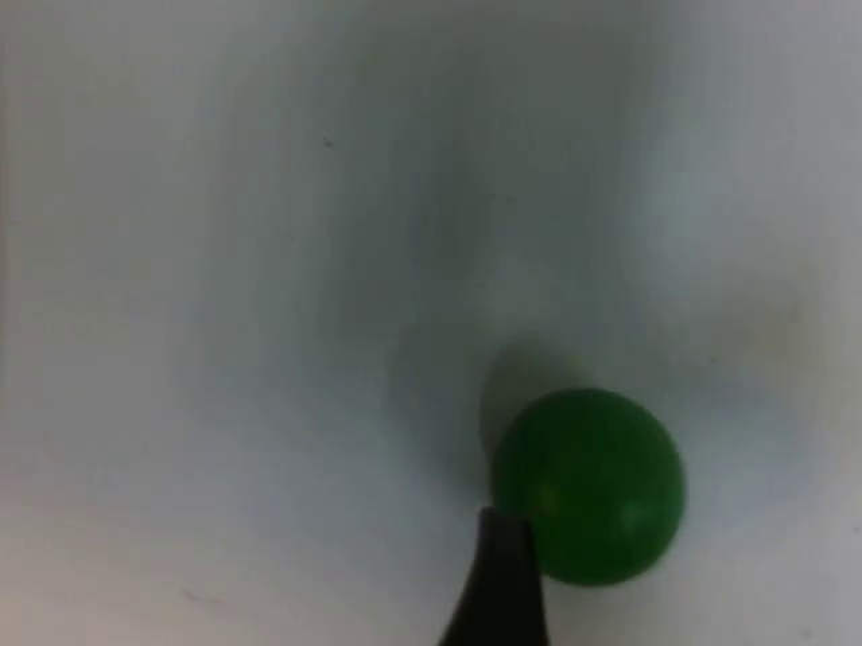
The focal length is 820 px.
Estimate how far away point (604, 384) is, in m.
0.205
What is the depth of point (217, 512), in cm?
22.4
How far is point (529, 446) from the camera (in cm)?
17.7
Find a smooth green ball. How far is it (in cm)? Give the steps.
Location: (587, 464)
Edge pixels: (533, 403), (651, 565)
Apparent size = sqrt((651 - 533)^2 + (565 - 403)^2) = 200 px
Actual size ≈ 4.2 cm
Depth = focal length * actual size / apparent size = 820 * 4.2 / 200 = 17.2 cm
